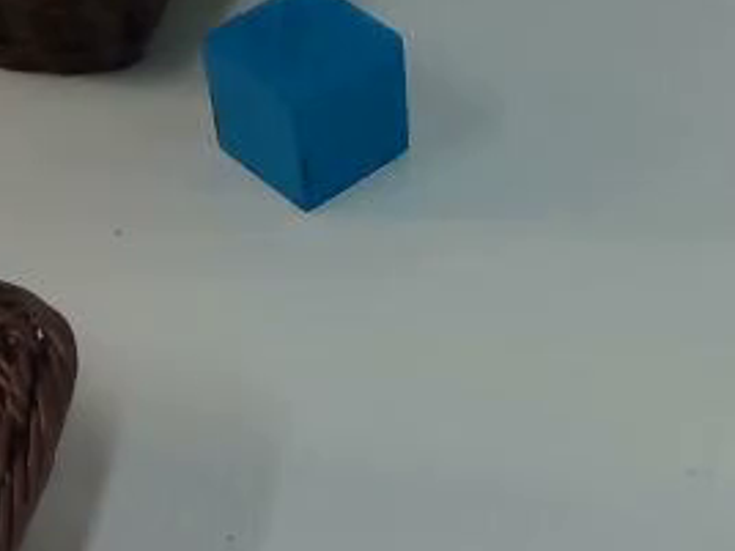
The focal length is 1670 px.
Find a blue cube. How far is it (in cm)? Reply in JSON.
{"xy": [305, 69], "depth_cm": 54.5}
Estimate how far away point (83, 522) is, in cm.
48.7
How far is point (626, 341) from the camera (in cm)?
53.0
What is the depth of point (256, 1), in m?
0.654
